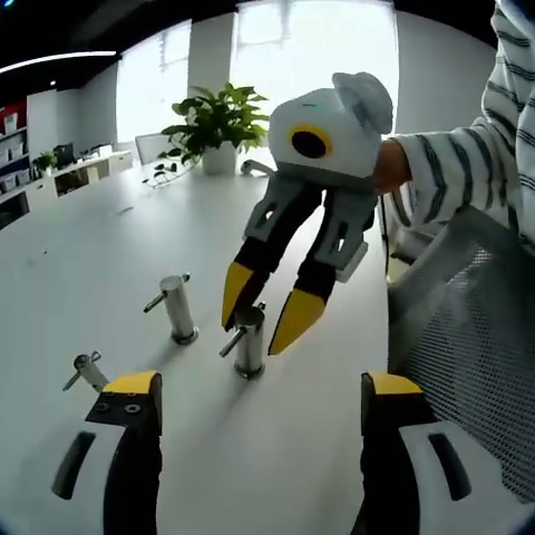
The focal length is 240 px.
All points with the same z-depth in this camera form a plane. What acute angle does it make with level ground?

Roughly 56 deg

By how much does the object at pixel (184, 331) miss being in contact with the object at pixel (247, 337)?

Roughly 4.3 cm

